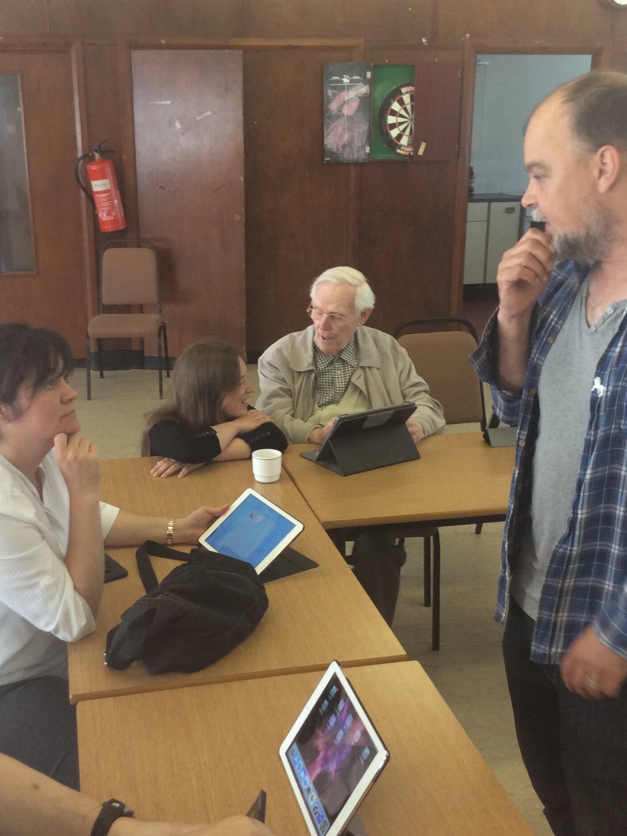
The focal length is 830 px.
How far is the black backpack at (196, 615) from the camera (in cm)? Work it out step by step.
Edges: (122, 614), (264, 613)
Physical size ≈ 26.1 cm
Apparent size = √((264 - 122)² + (614 - 613)²) = 142 px
Distance from the camera = focal length · physical size / apparent size = 830 · 26.1 / 142 = 152.6 cm
